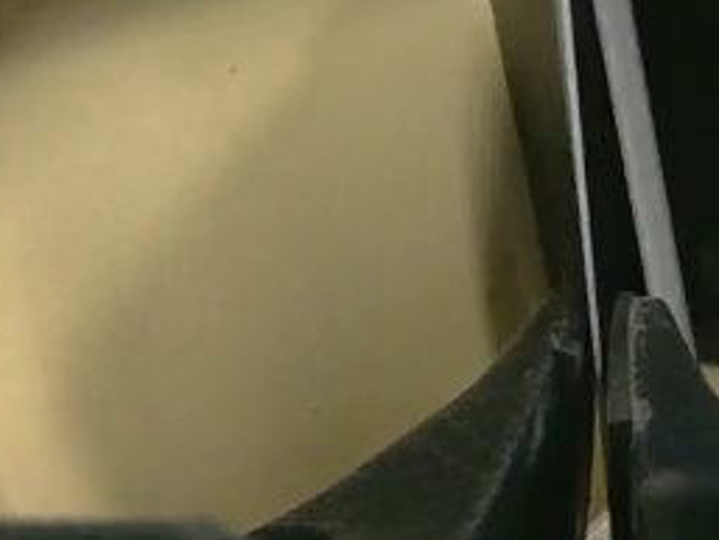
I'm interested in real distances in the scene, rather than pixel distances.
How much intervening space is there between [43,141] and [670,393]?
0.307 feet

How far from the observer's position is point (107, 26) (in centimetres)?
16.9

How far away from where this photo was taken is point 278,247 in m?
0.187

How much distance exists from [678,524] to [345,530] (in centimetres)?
5.1

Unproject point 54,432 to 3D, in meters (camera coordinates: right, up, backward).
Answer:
(-0.037, -0.020, -0.171)

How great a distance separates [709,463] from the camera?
0.089 meters

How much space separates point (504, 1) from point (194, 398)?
0.256ft

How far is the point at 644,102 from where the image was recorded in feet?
0.543

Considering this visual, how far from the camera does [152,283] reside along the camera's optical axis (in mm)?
177

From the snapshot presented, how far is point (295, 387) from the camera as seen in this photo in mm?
190

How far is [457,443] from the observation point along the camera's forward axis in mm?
101

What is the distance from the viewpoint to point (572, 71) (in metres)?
0.162

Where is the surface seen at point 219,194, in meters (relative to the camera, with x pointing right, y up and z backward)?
(-0.019, 0.011, -0.181)

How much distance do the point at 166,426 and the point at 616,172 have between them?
2.79 inches

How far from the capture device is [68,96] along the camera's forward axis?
0.550 ft

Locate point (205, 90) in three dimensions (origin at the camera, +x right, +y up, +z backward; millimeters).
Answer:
(-21, 25, -178)

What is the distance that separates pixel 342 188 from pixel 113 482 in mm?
52
